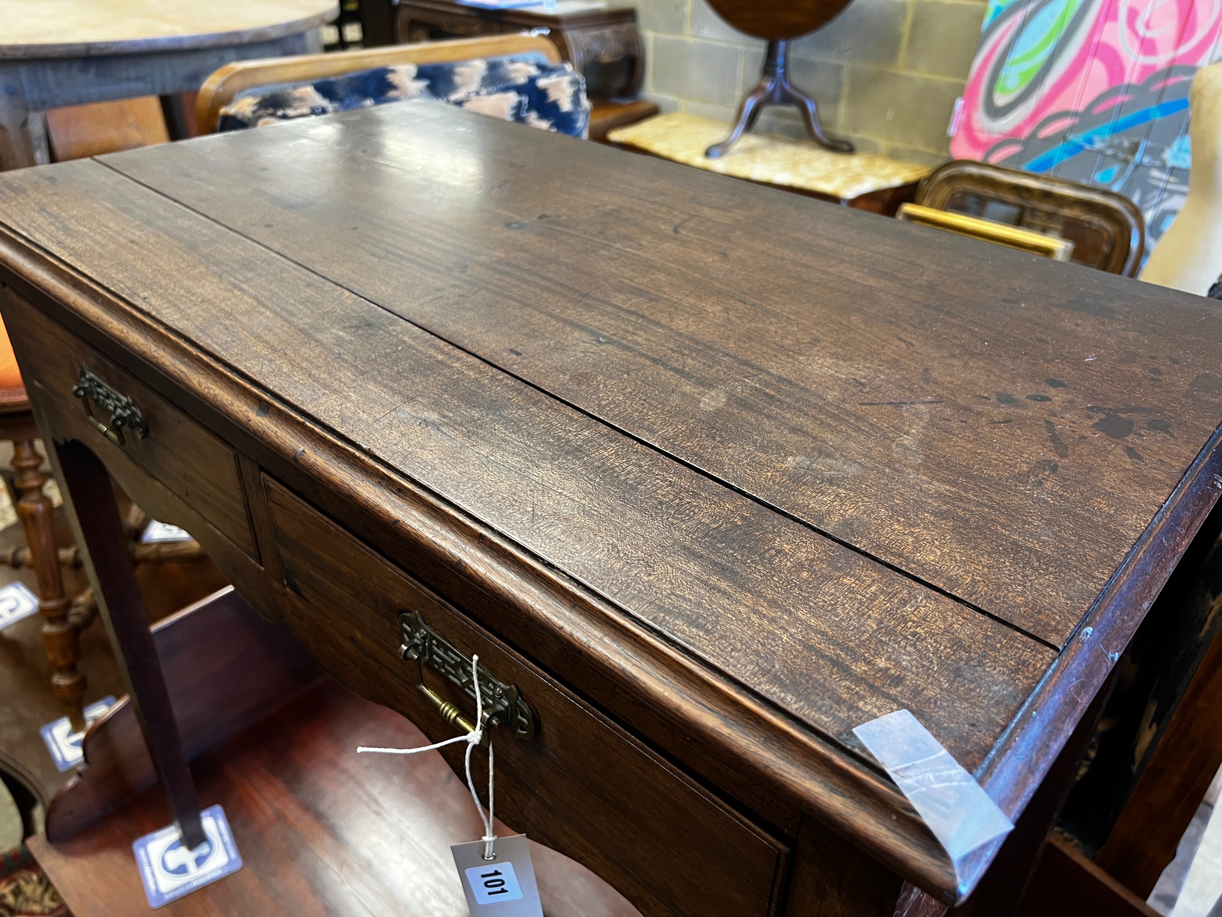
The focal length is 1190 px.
- Camera-to-table leg near <129, 629> range? Measure in millimetres.
- 1170 mm
- Depth of the clear tape on table corner from the viewer? Measure in millimetres.
- 615 mm
- I'd like the distance from the camera to the white string tag loop. Measure in millimetres.
- 774 mm
